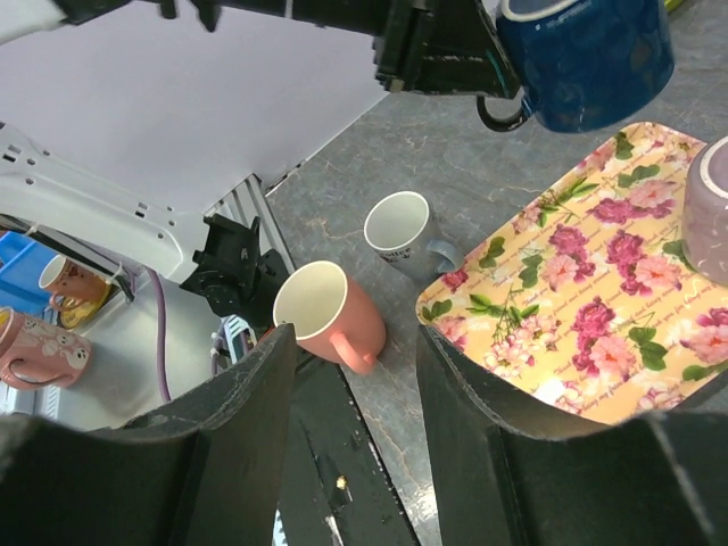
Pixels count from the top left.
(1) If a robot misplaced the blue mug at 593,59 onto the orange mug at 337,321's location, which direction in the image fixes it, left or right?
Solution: right
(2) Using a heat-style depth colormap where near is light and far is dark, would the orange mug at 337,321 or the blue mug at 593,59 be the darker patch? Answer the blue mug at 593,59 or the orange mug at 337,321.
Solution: the orange mug
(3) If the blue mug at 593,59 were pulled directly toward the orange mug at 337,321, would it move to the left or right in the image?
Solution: left
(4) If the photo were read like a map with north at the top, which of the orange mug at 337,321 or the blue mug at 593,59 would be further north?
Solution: the blue mug
